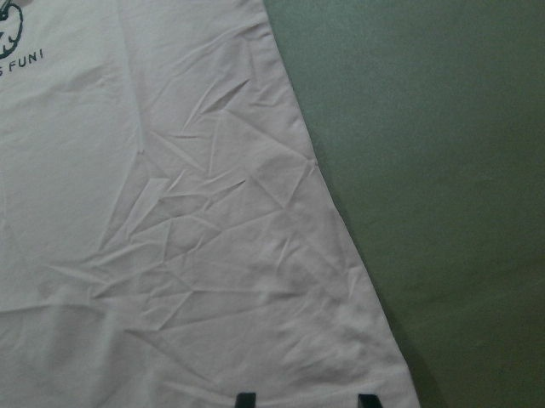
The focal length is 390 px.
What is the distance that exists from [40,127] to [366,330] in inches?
11.19

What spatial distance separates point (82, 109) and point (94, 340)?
0.567 feet

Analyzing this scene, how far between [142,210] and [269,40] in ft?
0.496

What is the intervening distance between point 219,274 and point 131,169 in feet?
0.336

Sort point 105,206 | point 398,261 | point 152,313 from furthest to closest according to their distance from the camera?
point 105,206, point 152,313, point 398,261

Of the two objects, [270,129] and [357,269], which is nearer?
[357,269]

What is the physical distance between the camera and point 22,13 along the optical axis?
0.349m

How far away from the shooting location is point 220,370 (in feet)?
0.761

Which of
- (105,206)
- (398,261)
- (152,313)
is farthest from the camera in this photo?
(105,206)

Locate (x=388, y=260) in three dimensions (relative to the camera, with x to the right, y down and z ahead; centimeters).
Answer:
(6.6, 3.3, 22.7)

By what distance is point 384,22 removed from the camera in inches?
10.56

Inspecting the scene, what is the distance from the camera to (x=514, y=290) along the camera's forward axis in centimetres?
20.9

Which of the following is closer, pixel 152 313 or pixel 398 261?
pixel 398 261

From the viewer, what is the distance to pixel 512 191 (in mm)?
223

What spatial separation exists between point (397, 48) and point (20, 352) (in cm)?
32.3

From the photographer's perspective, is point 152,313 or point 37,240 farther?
point 37,240

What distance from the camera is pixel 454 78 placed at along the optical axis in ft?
0.812

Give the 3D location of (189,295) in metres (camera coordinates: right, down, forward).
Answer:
(-0.053, 0.059, 0.248)

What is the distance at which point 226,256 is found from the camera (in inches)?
9.82

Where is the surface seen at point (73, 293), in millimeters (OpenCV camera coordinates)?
(-135, 62, 266)

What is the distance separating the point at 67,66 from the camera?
0.320 meters

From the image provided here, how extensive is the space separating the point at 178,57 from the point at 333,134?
13.6 centimetres

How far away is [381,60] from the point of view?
0.262 meters
